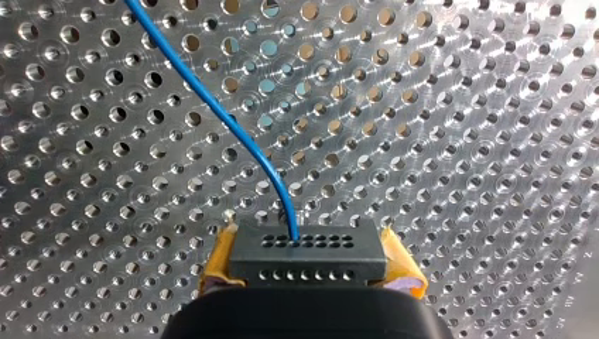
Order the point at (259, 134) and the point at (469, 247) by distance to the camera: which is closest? The point at (259, 134)
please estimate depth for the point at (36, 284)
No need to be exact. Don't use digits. Twenty-eight centimetres
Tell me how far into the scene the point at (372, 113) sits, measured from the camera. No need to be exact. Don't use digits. Twenty-four centimetres
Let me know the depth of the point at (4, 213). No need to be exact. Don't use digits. Twenty-six centimetres
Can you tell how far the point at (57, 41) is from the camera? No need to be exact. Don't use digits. Twenty-two centimetres
